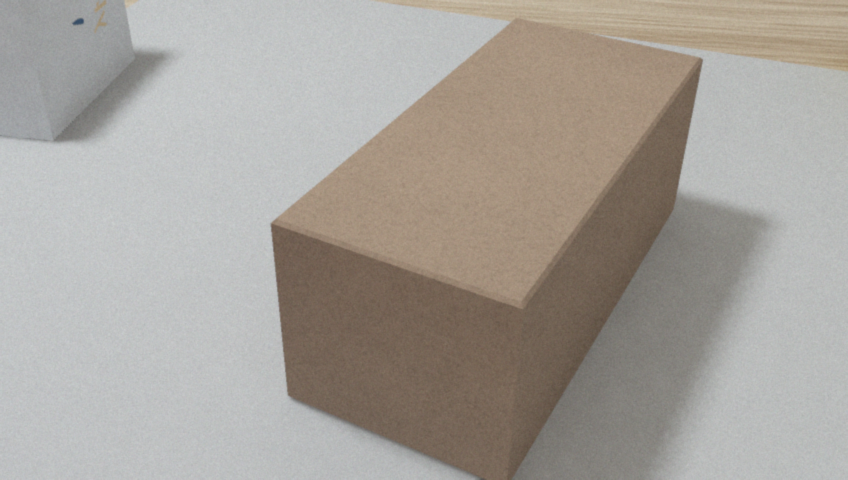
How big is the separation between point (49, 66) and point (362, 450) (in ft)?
0.56

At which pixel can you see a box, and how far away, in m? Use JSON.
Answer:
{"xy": [483, 242], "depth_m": 0.180}

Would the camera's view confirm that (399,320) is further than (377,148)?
No

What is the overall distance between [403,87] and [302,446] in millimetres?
169

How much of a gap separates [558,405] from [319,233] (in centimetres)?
7.0

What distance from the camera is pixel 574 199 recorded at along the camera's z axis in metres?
0.19

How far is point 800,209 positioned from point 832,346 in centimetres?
6.0

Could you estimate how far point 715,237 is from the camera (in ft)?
0.88

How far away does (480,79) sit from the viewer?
23.6cm

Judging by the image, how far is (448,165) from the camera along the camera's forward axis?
0.20 metres

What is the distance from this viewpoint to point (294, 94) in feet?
1.10

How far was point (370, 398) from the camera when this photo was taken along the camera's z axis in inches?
7.86

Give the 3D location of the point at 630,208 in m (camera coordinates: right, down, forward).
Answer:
(0.048, -0.007, 0.222)

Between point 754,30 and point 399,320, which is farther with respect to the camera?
point 754,30

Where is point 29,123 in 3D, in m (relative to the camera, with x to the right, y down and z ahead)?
(-0.125, -0.037, 0.302)

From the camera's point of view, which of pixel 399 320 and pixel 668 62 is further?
pixel 668 62

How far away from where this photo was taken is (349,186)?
0.643ft

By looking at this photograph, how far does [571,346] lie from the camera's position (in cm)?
20.9
